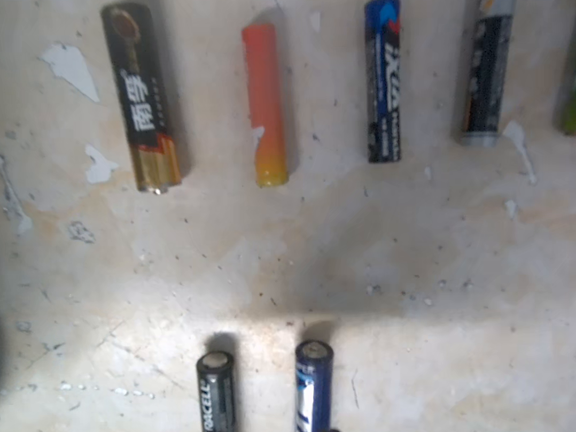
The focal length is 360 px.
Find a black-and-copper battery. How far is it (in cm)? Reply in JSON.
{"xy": [128, 27], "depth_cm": 9.9}
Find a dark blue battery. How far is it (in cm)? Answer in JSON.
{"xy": [384, 7], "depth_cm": 9.8}
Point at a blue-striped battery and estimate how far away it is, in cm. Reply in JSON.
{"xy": [313, 354], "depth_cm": 12.5}
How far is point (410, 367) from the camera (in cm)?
13.3
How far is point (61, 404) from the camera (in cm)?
14.5
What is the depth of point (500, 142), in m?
0.114
